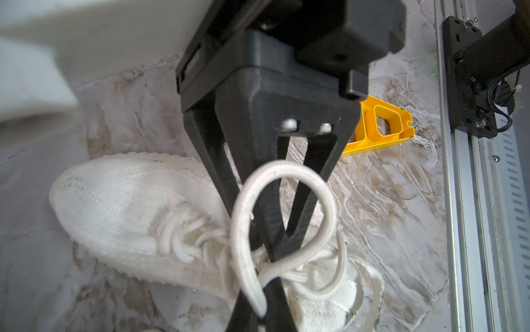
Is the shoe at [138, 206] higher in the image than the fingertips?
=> Yes.
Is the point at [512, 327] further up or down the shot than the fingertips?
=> The point at [512, 327] is further down in the shot.
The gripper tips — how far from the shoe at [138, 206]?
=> 0.099 m away.
